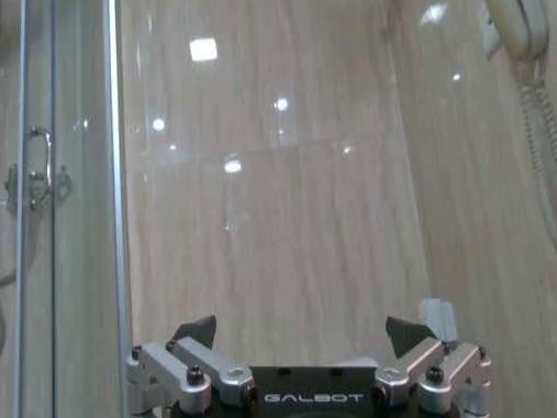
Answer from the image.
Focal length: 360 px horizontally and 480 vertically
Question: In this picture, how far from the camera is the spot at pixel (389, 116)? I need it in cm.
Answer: 141.3 cm

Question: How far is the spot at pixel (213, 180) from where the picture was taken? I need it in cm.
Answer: 135.6 cm

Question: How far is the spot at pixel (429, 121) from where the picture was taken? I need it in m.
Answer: 1.195 m

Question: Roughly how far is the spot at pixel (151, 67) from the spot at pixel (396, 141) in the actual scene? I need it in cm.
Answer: 99.6 cm

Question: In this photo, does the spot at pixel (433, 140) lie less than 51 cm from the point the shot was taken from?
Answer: no

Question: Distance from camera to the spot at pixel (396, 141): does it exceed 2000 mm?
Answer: no

